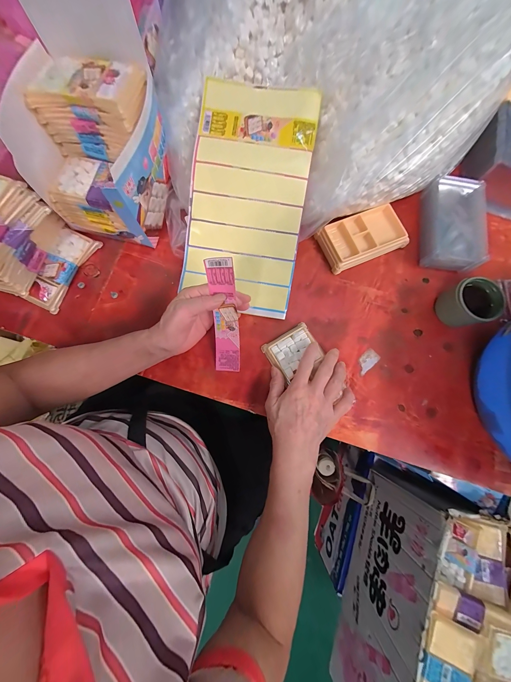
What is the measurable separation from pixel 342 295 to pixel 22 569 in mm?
447

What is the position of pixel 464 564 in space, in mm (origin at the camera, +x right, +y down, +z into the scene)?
(388, 413, 450)

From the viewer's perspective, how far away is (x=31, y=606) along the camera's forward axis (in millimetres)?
153

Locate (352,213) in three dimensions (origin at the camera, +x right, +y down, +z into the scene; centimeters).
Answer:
(16.0, -21.0, 40.2)

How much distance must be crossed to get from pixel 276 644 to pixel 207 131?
2.146 ft

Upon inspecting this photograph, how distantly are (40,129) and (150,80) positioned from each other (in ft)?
0.524

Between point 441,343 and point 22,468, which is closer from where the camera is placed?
point 22,468

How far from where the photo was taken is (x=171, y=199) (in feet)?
1.341

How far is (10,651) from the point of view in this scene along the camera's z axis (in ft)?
0.453

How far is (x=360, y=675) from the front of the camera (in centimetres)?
52.4

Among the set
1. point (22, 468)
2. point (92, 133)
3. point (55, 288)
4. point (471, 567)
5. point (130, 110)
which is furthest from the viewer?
point (471, 567)

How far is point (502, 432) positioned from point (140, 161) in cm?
58.0

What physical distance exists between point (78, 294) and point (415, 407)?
566 millimetres

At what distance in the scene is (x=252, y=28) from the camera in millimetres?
366

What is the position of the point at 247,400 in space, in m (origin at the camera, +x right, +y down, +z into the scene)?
(-0.013, 0.091, 0.371)

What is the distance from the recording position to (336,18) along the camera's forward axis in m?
0.326

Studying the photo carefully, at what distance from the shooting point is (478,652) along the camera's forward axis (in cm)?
40.0

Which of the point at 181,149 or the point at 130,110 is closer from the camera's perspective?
the point at 130,110

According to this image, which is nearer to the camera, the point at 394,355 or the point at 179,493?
the point at 179,493

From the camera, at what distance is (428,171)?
362 mm

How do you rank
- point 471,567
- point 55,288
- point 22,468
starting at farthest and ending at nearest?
point 471,567
point 55,288
point 22,468

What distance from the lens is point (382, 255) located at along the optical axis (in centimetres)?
42.2

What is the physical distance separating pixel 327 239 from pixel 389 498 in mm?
650
